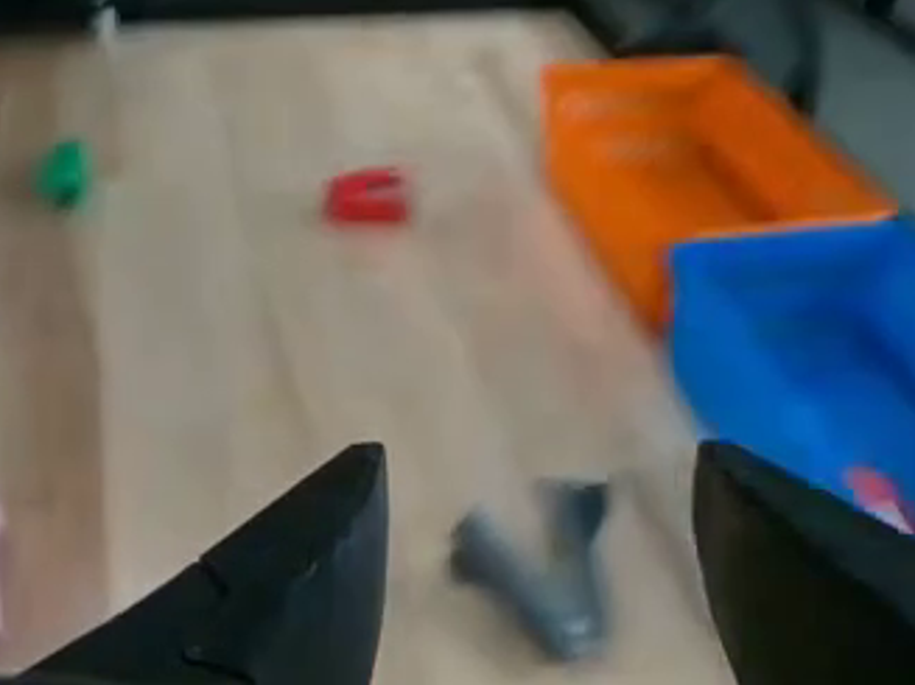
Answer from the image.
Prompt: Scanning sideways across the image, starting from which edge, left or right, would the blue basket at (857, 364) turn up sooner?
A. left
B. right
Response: B.

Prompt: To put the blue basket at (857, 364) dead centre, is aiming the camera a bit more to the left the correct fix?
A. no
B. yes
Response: A.

